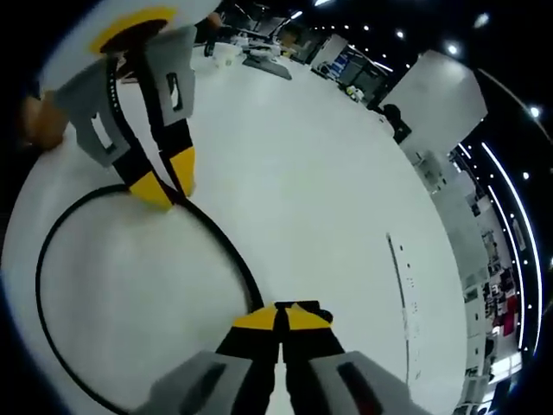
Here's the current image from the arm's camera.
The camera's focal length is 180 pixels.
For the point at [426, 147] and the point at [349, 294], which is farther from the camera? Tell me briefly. The point at [426, 147], it's more distant.
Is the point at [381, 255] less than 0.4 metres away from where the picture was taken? yes
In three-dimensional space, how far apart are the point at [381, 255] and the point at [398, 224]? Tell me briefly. It comes to 0.122 metres.
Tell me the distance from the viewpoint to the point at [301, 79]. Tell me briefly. Maybe 0.619 metres.
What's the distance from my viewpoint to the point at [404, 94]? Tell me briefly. Around 1.854 metres.
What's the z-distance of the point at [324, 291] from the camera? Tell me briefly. It's roughly 0.161 metres from the lens.
